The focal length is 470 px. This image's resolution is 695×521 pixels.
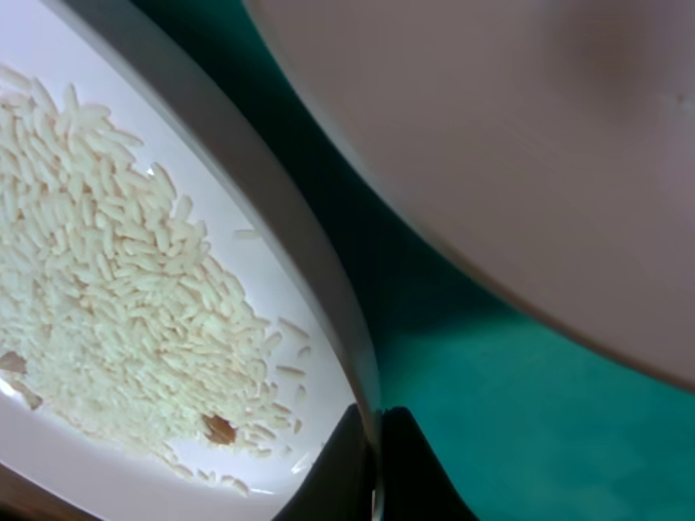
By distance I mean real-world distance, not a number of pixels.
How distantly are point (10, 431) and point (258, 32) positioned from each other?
0.538 ft

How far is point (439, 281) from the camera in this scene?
10.2 cm

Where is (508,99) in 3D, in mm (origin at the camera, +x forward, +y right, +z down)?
(77, 27, -27)

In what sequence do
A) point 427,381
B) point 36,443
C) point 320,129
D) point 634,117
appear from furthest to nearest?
point 36,443 > point 427,381 > point 320,129 > point 634,117

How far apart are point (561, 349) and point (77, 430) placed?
0.521 feet

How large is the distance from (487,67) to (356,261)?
50 mm

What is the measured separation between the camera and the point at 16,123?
0.11 m

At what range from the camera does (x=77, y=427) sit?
0.540 ft

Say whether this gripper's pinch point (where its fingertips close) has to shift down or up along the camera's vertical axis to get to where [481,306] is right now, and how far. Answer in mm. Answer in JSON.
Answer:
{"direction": "up", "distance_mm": 24}

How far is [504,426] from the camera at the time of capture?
4.46 inches

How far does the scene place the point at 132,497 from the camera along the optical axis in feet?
0.54

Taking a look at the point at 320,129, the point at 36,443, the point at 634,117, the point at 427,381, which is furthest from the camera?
the point at 36,443

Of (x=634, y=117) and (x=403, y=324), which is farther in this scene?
(x=403, y=324)

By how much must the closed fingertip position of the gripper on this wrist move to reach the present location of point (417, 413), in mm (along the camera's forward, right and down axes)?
(29, 13, 7)

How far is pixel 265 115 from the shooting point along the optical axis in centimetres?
9.9

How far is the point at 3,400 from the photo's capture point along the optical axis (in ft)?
0.56

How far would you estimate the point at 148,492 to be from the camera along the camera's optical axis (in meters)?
0.16

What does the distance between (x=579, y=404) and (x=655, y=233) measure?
0.146 ft

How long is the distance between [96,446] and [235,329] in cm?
8.6

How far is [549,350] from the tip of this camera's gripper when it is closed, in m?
0.04

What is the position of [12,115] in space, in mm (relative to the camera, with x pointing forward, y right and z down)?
(111, -75, -33)

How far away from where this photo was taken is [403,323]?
0.367ft

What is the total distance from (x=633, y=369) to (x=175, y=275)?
0.346ft

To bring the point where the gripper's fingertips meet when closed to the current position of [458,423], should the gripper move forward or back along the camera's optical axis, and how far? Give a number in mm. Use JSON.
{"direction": "forward", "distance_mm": 25}

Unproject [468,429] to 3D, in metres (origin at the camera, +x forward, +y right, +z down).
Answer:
(0.119, 0.031, 0.044)

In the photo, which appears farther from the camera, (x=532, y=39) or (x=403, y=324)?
(x=403, y=324)

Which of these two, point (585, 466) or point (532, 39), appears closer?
point (532, 39)
